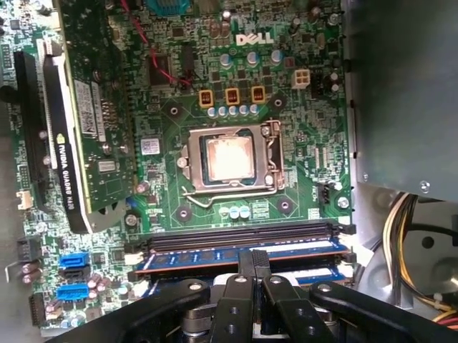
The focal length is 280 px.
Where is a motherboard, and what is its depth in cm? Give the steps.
Location: (187, 118)
Opposite edges: (17, 168), (348, 153)
Size in pixels = sqrt((348 - 17)^2 + (168 - 153)^2) = 331 px
True size: about 24.3 cm
Distance = focal length * true size / size in pixels = 280 * 24.3 / 331 = 20.6 cm
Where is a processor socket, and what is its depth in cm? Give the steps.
Location: (226, 158)
Opposite edges: (182, 170), (282, 158)
Size in pixels = sqrt((282 - 182)^2 + (170 - 158)^2) = 101 px
True size: about 7.3 cm
Distance = focal length * true size / size in pixels = 280 * 7.3 / 101 = 20.2 cm
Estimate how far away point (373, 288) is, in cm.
22.7
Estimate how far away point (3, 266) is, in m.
0.189
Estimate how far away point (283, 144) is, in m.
0.206
